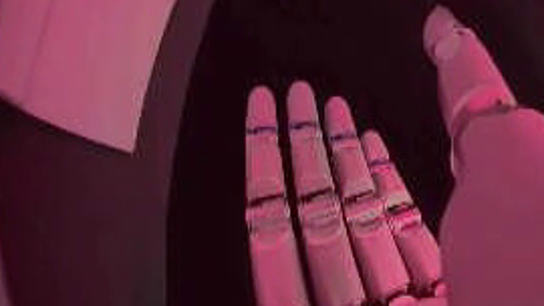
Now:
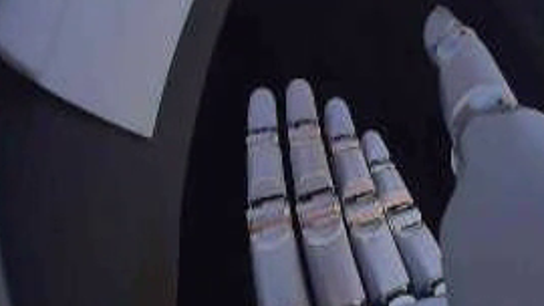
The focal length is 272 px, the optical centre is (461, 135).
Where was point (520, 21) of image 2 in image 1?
[513, 19]
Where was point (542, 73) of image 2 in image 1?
[536, 71]
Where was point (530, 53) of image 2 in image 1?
[524, 51]
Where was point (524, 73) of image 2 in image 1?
[518, 72]
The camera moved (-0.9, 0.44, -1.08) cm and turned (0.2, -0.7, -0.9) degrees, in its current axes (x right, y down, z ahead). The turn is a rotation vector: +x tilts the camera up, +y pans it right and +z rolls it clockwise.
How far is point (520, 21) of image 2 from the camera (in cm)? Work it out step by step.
Same point in image 1: (513, 19)
Lens distortion: too large to triangulate
Depth by eye: about 78.6 cm
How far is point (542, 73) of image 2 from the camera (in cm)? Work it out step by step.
Same point in image 1: (536, 71)
Lens distortion: too large to triangulate
Depth by eye: about 79.6 cm
